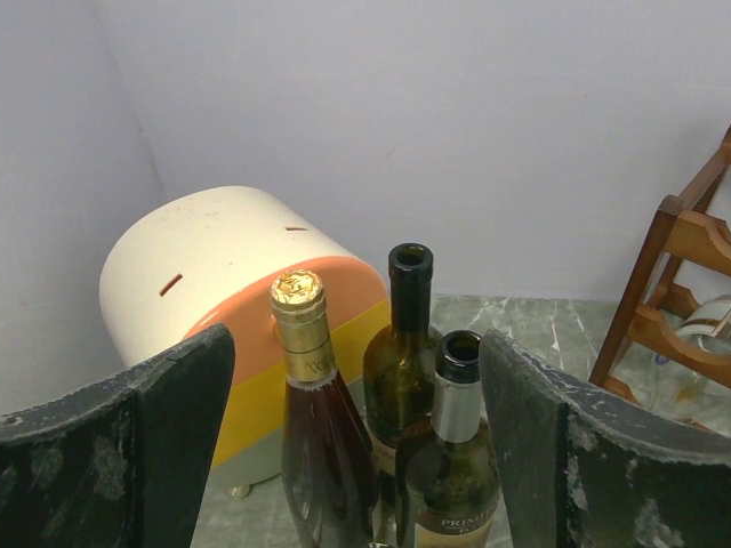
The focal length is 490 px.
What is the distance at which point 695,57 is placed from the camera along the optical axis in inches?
19.47

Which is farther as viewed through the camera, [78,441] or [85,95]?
[85,95]

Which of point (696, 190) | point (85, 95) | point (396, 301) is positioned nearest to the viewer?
point (396, 301)

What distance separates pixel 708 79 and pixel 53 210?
0.679 metres

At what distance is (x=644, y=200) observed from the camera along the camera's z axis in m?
0.595

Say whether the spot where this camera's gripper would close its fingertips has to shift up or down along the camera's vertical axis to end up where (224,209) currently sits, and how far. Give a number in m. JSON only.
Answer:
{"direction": "up", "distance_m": 0.077}

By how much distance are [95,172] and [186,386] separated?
0.519 metres

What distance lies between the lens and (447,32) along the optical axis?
513 mm

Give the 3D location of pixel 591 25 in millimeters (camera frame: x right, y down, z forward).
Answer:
(228, -251, 490)

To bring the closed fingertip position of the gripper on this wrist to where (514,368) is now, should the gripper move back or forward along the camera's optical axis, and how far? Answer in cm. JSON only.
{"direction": "back", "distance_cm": 3.9}

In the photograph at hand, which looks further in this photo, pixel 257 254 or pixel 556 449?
pixel 257 254

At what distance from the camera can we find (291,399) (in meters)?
0.301

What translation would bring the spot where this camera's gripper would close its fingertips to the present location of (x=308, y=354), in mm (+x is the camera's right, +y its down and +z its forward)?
(-28, 26, 124)

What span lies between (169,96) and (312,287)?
458 mm

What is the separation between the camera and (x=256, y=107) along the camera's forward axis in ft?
1.947

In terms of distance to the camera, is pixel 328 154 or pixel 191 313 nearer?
pixel 191 313

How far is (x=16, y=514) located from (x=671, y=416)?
2.039ft

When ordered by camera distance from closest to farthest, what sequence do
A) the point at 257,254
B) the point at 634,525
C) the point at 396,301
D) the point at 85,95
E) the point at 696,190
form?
the point at 634,525 < the point at 396,301 < the point at 257,254 < the point at 696,190 < the point at 85,95

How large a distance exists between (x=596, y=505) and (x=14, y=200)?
0.511 metres

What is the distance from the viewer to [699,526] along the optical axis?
52 millimetres

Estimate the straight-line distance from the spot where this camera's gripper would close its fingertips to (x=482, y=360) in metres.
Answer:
0.038

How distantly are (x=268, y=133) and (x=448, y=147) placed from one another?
8.68 inches

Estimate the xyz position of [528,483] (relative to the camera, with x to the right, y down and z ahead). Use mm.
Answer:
(34, 43, 100)

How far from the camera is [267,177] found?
2.132ft

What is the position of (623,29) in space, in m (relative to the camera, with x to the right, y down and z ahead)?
(0.260, -0.247, 0.488)

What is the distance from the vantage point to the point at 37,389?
0.464 metres

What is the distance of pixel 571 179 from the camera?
59.3 cm
